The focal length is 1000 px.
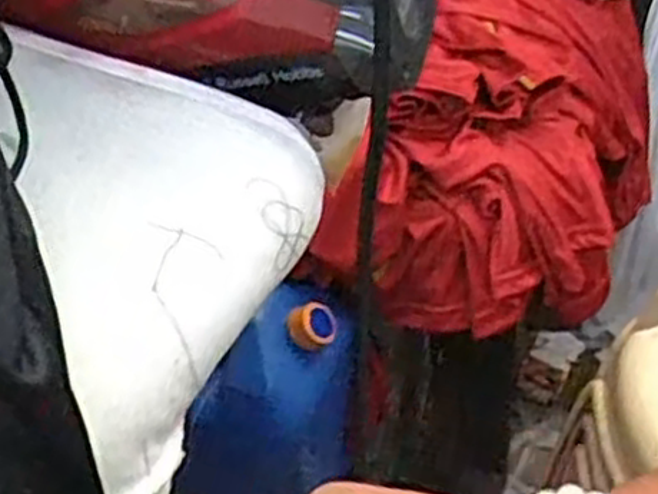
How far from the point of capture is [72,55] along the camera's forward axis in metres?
0.523

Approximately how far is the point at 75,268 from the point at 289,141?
13.1 cm

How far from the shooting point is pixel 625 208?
1.019 m

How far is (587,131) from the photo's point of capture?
3.170ft

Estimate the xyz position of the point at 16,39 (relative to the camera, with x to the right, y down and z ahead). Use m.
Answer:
(-0.166, -0.110, 0.524)

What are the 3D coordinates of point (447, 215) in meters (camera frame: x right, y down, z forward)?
(0.102, -0.027, 0.863)

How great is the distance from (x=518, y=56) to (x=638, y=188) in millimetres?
232

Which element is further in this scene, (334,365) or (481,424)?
(481,424)

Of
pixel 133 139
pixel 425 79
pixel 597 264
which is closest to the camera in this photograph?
pixel 133 139

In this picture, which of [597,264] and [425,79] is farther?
[597,264]

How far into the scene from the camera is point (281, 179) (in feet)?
1.551

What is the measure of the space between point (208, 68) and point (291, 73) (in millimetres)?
48

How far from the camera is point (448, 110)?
857 mm

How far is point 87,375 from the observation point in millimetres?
386

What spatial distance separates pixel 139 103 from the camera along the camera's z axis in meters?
0.488

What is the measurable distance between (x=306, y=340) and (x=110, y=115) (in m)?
0.407

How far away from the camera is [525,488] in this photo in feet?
3.848

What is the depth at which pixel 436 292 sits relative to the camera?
0.894 meters

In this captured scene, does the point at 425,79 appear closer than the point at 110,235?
No

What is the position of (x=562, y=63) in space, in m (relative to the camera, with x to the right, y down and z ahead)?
(0.217, -0.169, 0.913)

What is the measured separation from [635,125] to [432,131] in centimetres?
26.5

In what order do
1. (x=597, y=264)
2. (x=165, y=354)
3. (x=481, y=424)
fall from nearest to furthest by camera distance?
(x=165, y=354), (x=597, y=264), (x=481, y=424)

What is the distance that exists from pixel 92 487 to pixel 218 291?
5.26 inches
